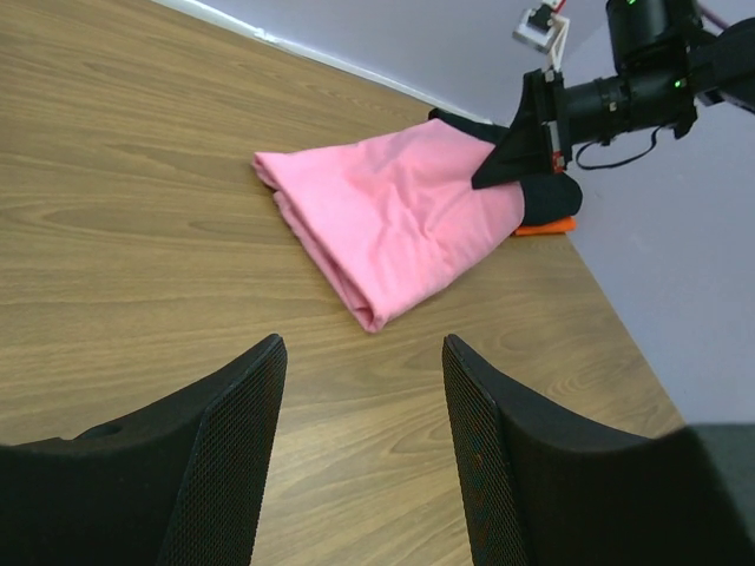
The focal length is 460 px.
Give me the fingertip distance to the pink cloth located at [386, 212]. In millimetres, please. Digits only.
352

